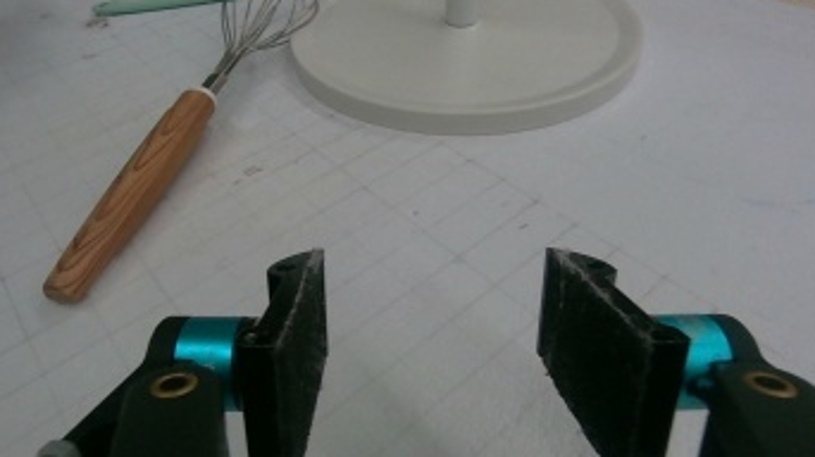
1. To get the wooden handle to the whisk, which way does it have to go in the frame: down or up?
Up
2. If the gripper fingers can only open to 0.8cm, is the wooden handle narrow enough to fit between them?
No
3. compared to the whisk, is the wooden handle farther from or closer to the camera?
Closer
